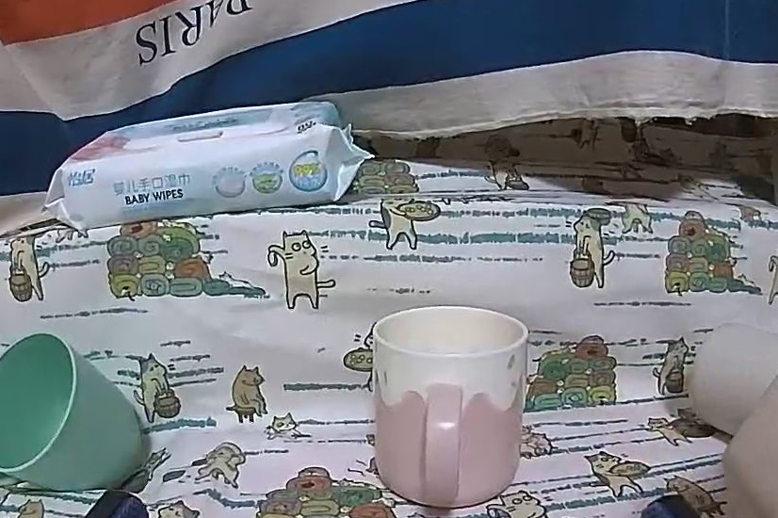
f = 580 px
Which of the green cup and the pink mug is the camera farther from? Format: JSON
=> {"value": "green cup"}
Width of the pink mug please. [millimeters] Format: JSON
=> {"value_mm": 75}
